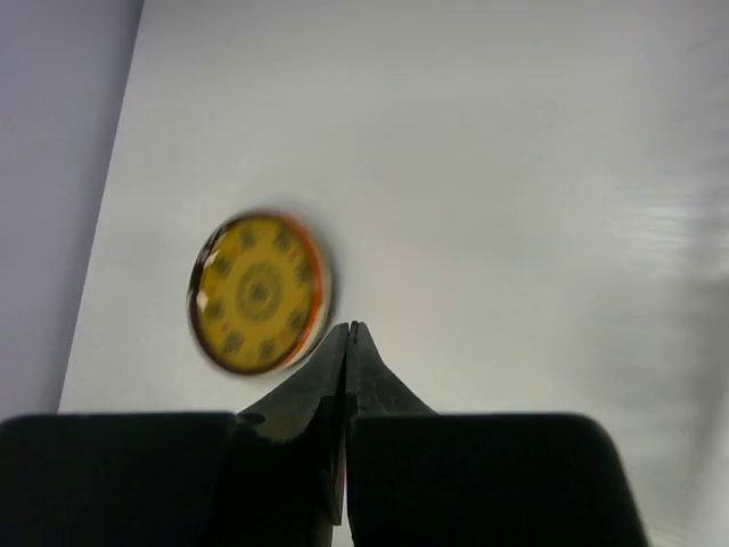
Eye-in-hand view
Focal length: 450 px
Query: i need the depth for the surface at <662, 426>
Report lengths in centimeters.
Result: roughly 29 cm
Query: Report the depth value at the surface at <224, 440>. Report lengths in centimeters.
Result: roughly 3 cm
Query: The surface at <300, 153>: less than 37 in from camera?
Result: yes
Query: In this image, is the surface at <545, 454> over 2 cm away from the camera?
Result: yes
